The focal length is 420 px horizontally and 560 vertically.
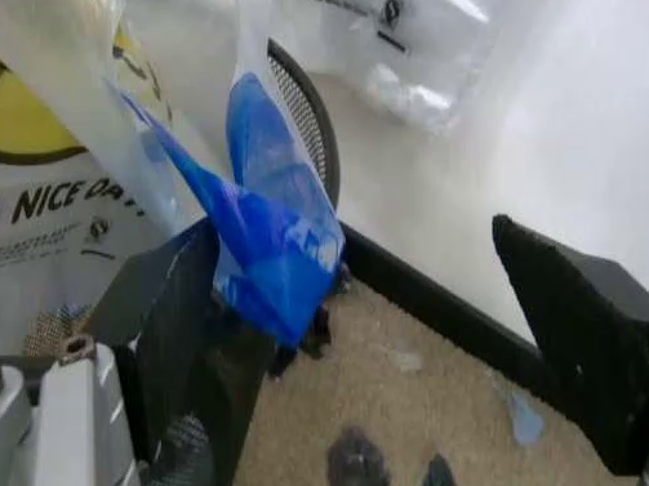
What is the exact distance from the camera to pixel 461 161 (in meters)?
0.439

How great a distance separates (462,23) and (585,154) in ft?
0.483

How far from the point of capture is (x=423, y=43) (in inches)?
15.23

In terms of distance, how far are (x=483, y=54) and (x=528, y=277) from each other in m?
0.298

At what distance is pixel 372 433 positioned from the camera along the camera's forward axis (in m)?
0.428

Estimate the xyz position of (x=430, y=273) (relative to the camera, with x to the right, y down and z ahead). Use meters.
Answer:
(0.126, 0.028, 0.508)

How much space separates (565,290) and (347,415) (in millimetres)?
350

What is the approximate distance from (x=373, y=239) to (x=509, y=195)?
0.518 feet

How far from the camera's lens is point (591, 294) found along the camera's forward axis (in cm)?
9.8

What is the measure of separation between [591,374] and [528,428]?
1.438 feet

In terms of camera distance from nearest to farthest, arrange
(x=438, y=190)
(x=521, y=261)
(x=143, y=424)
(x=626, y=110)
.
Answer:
(x=143, y=424)
(x=521, y=261)
(x=626, y=110)
(x=438, y=190)

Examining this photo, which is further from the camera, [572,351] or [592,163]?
[592,163]

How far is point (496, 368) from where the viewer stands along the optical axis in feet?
1.685

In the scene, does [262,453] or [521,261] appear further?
[262,453]

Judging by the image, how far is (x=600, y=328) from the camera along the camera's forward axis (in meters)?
0.095

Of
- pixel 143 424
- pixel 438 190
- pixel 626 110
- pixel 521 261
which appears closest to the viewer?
pixel 143 424

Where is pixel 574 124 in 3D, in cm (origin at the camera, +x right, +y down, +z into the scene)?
(22.8, -8.1, 38.5)

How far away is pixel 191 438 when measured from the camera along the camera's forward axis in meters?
0.369

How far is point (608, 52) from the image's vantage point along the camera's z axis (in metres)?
0.355

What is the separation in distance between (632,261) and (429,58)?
9.76 inches

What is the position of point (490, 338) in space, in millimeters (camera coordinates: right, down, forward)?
(197, 85, 504)

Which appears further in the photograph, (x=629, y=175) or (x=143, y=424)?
(x=629, y=175)

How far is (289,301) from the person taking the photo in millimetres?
124
